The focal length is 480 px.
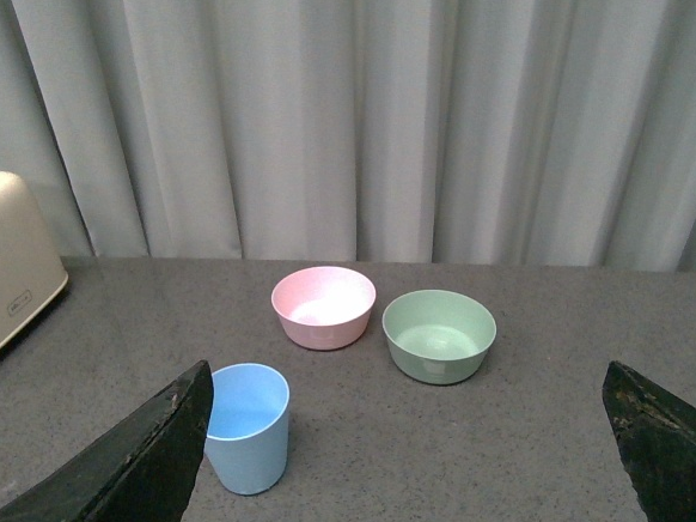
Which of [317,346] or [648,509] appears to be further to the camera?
[317,346]

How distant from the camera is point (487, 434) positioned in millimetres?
430

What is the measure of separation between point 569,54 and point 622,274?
31.2 centimetres

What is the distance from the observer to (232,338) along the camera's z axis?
56.1 centimetres

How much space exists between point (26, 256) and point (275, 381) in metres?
0.386

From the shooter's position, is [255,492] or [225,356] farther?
[225,356]

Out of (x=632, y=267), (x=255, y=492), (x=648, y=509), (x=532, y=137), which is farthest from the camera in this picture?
(x=632, y=267)

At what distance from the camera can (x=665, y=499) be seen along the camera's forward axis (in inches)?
3.15

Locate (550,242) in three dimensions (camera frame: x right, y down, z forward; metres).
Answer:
(0.310, -0.028, 0.718)

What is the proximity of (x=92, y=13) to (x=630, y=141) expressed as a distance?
68.7 centimetres

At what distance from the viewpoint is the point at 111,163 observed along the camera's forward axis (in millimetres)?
647

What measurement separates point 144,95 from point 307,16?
22.0 centimetres

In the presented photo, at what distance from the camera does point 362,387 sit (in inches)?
19.11

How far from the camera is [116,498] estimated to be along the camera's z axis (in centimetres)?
6.7

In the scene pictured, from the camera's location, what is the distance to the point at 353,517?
1.197 ft

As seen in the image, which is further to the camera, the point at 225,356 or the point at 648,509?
the point at 225,356

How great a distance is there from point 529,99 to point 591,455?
1.379 feet

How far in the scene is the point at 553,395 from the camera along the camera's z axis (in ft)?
1.541

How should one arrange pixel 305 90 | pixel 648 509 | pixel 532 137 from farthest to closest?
pixel 532 137
pixel 305 90
pixel 648 509

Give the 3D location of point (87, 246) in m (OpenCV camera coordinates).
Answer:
(-0.397, -0.023, 0.732)

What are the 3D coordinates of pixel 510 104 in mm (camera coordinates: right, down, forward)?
(205, -197, 596)

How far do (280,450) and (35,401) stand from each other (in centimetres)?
28.2

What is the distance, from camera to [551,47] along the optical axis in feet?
1.919
